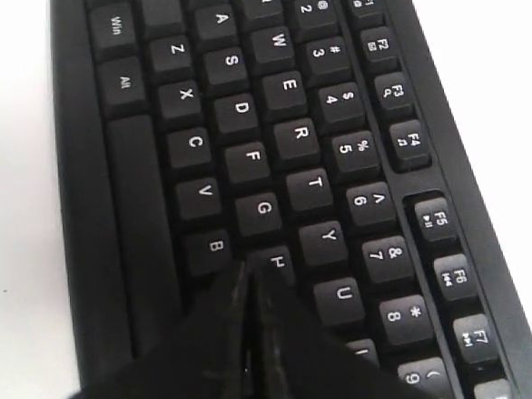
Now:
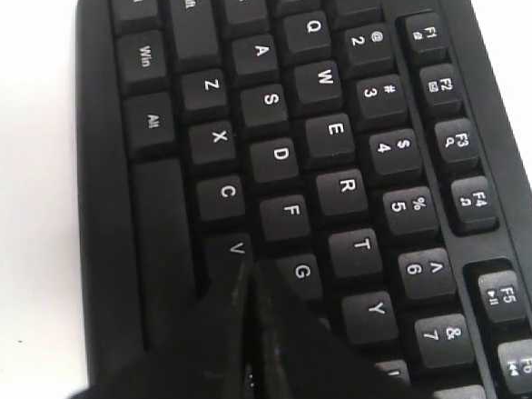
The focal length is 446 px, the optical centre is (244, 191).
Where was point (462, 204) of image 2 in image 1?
[399, 145]
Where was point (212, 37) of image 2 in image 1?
[177, 8]
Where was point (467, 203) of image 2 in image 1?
[404, 143]
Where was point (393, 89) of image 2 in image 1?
[338, 49]
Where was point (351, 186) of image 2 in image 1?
[304, 133]
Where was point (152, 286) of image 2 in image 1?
[129, 228]
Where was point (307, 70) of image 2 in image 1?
[263, 34]
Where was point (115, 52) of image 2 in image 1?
[88, 23]
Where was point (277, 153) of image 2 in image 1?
[238, 107]
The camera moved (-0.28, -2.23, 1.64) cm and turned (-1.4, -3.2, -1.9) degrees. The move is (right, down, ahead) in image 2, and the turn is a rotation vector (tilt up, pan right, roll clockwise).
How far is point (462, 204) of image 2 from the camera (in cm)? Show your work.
Same point in image 1: (399, 145)
Lens distortion: small
Corrected for the turn = (399, 145) rotated by (1.4, 3.2, 1.9) degrees = (430, 139)
Shift in y = 139 - 204 = -65 px
Pixels from centre = 139 - 191 = -52 px
Depth = (focal length * move down - pixels from centre * move ahead) / shift = (446 * (-2.23) - (-52) * 1.64) / (-65) = (-994.58 - (-85.28)) / (-65) = -909.3 / (-65) = 14.0 cm
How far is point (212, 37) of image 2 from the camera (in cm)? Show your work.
Same point in image 1: (177, 8)
Lens distortion: small
Corrected for the turn = (177, 8) rotated by (1.4, 3.2, 1.9) degrees = (208, -5)
Shift in y = -5 - 37 = -42 px
Pixels from centre = -5 - 191 = -196 px
Depth = (focal length * move down - pixels from centre * move ahead) / shift = (446 * (-2.23) - (-196) * 1.64) / (-42) = (-994.58 - (-321.44)) / (-42) = -673.14 / (-42) = 16.0 cm
